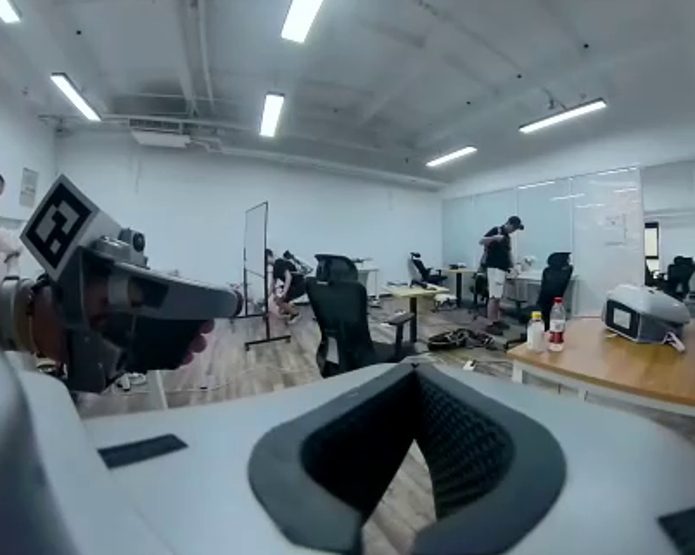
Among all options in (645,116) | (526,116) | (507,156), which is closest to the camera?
(645,116)

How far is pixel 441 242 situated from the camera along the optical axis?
6243 millimetres

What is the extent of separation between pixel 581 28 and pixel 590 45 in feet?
1.416

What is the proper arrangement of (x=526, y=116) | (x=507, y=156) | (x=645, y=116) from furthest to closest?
(x=507, y=156)
(x=526, y=116)
(x=645, y=116)

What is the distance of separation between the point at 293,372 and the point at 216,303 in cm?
266.5

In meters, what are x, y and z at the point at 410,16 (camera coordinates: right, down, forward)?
(0.520, -2.902, 2.011)

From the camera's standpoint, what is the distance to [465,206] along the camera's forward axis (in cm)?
536.2

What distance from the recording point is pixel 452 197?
18.949ft

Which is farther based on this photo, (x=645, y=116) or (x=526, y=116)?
(x=526, y=116)

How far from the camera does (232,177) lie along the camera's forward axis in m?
4.838

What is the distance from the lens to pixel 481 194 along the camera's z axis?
4.913 meters

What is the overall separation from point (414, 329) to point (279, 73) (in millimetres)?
4053

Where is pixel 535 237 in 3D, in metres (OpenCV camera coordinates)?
(3.284, -0.634, 3.794)

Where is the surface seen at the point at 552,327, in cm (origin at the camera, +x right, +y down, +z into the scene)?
(84.4, 24.7, 89.0)

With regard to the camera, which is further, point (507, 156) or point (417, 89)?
point (507, 156)

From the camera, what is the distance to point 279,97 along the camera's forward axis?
2610 mm

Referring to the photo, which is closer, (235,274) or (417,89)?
(417,89)

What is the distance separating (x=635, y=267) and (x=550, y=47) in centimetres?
332.6

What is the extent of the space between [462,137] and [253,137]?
429.7cm

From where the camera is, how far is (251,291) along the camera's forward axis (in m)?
4.769

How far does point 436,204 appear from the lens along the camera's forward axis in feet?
20.519

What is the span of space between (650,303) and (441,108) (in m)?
4.629

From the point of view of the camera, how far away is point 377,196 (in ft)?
18.861
